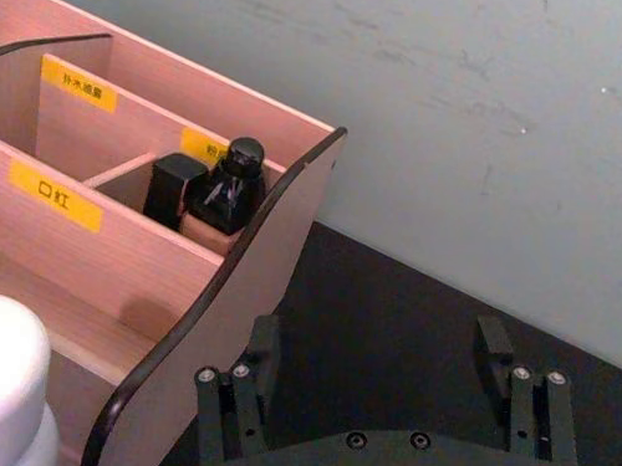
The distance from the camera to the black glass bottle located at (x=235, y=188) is 21.7 cm.
